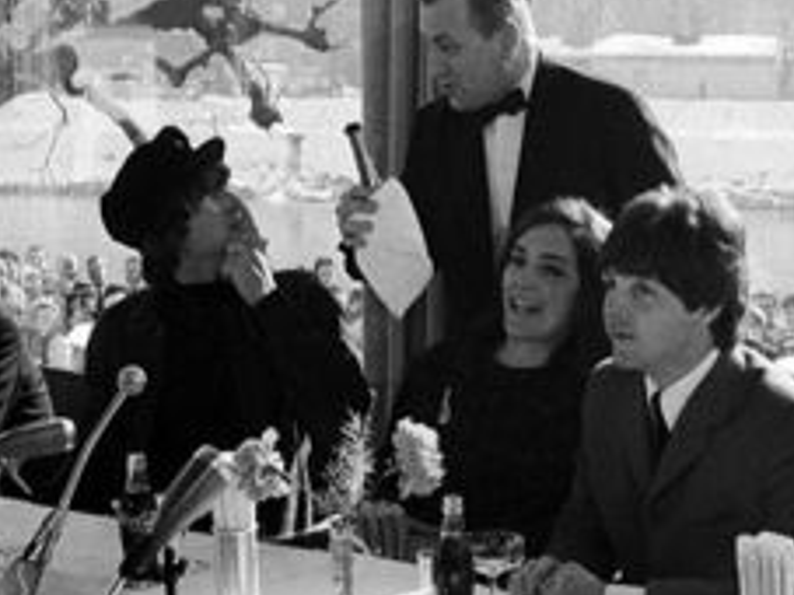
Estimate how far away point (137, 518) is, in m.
2.393
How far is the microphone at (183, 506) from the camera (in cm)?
177.6
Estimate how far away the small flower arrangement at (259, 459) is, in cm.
210.9
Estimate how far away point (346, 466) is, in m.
2.135
